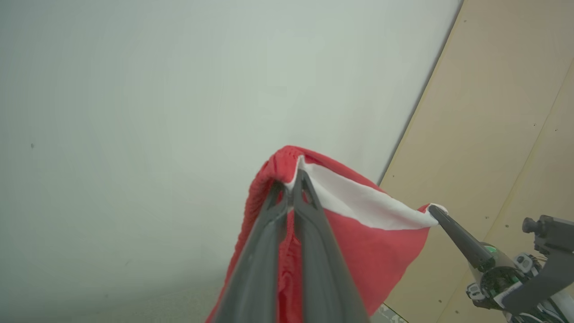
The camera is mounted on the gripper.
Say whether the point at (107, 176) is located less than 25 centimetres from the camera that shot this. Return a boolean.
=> false
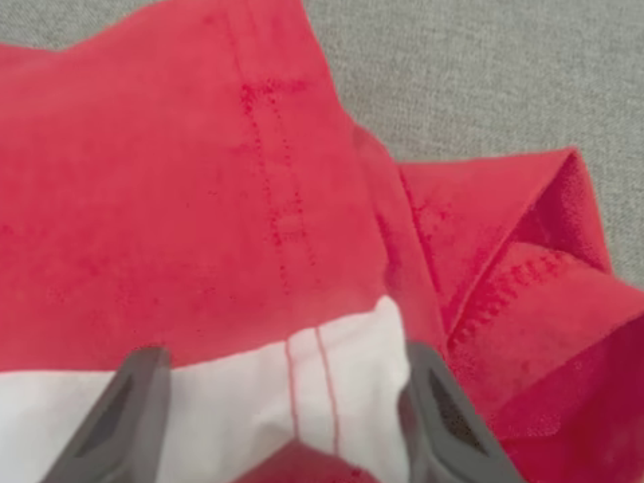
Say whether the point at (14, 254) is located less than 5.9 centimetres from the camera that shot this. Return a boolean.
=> false
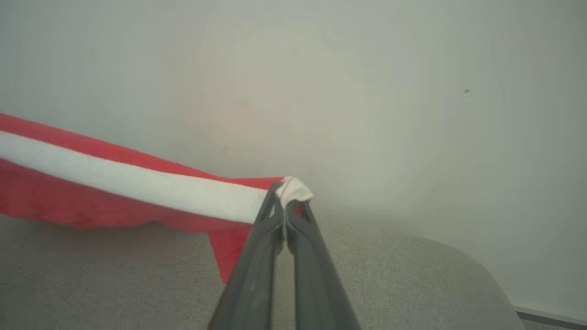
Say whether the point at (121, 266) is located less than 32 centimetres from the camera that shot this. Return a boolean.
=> true
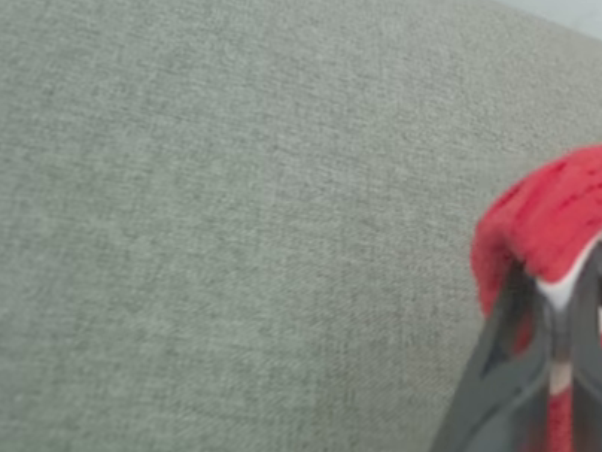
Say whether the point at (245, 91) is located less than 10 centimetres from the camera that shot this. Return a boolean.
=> false
